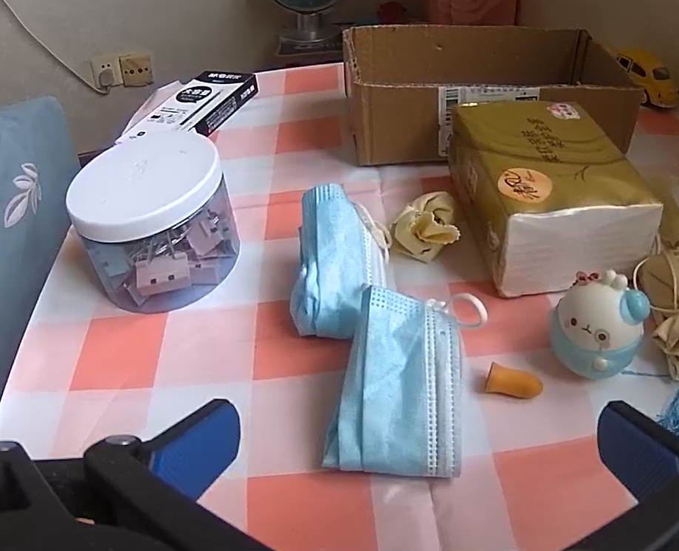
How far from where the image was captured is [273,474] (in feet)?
0.776

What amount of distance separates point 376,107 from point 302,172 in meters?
0.082

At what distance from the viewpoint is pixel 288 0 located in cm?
109.9

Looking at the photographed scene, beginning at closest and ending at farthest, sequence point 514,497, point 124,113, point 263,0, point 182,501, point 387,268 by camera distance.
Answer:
point 182,501, point 514,497, point 387,268, point 263,0, point 124,113

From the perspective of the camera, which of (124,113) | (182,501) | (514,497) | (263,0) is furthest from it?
(124,113)

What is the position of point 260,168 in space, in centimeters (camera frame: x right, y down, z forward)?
(-6.4, -8.5, 43.1)

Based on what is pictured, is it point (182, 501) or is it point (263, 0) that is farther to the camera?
point (263, 0)

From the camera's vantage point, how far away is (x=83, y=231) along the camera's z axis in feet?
0.940

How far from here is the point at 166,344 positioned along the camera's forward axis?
0.305 metres

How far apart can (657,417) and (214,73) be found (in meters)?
0.508

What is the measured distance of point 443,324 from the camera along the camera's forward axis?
24.1 centimetres

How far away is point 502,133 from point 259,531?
0.260 meters

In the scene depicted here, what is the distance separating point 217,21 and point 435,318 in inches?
49.94

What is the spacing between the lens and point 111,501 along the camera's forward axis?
8.3 centimetres

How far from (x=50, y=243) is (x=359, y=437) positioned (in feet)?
2.635

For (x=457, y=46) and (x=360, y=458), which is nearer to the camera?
(x=360, y=458)

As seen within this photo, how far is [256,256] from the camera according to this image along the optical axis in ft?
1.156

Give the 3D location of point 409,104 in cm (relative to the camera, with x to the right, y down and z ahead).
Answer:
(4.7, -12.0, 37.1)

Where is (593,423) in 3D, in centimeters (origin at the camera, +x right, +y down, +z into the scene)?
(11.9, 7.1, 23.5)

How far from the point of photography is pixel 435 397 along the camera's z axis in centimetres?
22.6

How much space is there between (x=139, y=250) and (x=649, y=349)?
0.285 meters

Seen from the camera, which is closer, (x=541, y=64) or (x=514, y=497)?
(x=514, y=497)

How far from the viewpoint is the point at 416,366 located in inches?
9.11
